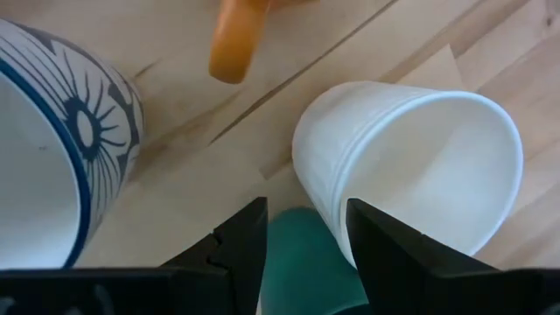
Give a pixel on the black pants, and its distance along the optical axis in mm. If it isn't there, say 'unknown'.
unknown
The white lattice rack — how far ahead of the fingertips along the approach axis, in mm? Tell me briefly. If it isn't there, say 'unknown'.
unknown
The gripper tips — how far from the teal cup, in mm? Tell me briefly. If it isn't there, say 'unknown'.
About 60 millimetres from the teal cup.
